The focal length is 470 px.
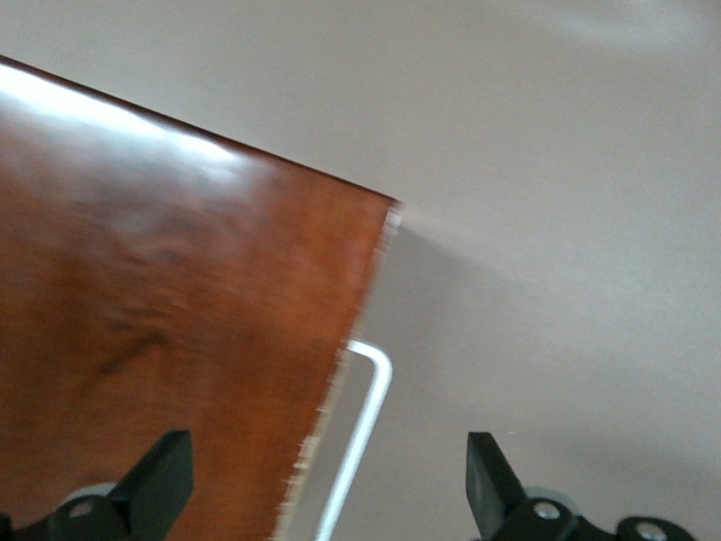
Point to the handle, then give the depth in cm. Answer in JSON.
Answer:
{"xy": [361, 443], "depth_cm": 48.0}

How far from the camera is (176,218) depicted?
254 millimetres

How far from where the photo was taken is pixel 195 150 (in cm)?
25.1

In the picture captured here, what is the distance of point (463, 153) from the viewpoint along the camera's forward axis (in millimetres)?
459

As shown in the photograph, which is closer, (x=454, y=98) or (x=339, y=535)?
(x=454, y=98)

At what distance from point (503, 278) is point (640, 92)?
221 mm

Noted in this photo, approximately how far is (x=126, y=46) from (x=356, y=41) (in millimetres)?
225

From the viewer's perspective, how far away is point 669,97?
45.3 centimetres

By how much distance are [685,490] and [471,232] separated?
1.144ft

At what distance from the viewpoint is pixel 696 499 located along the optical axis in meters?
0.479

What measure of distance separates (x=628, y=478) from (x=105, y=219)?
1.743ft

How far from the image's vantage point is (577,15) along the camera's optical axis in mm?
449

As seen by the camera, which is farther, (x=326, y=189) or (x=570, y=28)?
(x=570, y=28)

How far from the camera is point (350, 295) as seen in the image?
257 mm

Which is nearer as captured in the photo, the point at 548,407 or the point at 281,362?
the point at 281,362

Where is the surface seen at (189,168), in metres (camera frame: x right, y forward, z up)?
(-0.092, 0.252, 0.055)

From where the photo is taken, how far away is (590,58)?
45.2 cm

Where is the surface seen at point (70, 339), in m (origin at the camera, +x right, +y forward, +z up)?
(-0.162, 0.259, -0.039)
